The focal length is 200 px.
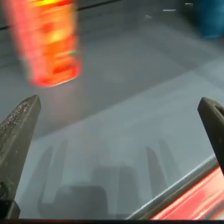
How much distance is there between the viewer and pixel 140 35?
35.2 centimetres

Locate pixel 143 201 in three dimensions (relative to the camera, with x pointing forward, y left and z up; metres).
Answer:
(0.164, -0.025, -0.072)

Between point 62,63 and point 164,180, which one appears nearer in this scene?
point 164,180

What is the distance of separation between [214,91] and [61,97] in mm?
188

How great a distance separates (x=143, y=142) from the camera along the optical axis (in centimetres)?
20.1

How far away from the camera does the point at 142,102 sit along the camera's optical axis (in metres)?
0.24

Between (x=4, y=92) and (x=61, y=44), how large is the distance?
93mm

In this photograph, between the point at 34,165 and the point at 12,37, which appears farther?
the point at 12,37

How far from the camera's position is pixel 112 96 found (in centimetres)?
24.7

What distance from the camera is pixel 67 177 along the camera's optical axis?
0.18 meters

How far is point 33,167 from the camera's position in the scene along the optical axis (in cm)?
18.0

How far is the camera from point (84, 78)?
0.882 ft

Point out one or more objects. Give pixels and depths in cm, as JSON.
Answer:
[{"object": "red-and-yellow chip can", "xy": [46, 43], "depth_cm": 23.0}, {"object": "shelf", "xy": [140, 130], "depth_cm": 21.2}]

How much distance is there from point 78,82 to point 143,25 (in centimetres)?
17.9

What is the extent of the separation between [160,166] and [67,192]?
3.29 inches

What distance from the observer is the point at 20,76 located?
26.8 cm

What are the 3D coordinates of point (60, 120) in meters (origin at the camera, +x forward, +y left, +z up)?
(0.217, 0.056, -0.010)

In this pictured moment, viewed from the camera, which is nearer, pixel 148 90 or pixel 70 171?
pixel 70 171
